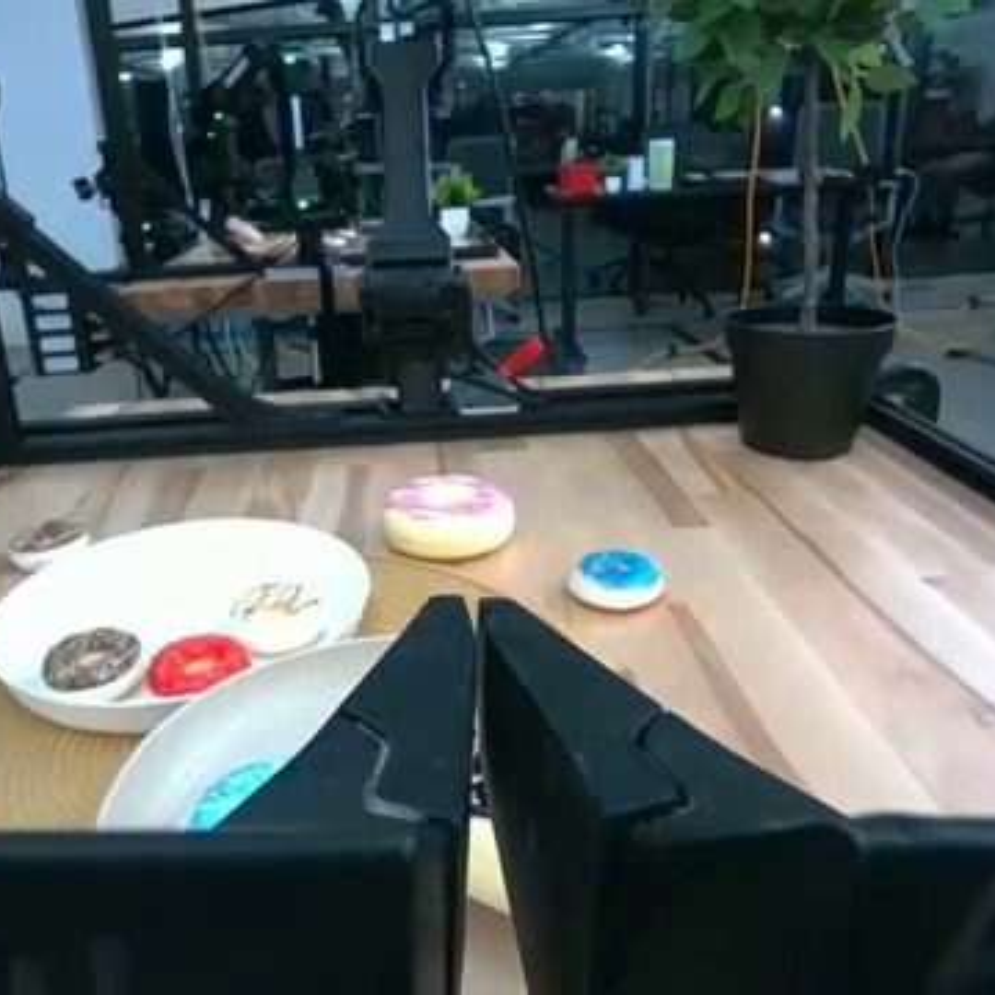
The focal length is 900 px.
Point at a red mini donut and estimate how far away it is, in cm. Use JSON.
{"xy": [205, 659], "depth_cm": 40.9}
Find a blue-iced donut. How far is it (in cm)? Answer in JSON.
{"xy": [617, 579], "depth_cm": 47.8}
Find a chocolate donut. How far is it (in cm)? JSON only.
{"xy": [89, 661], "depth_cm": 42.0}
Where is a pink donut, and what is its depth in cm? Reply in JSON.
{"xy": [435, 498], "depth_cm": 56.6}
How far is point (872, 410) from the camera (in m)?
0.720
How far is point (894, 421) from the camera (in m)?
0.692
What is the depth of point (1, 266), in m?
0.743
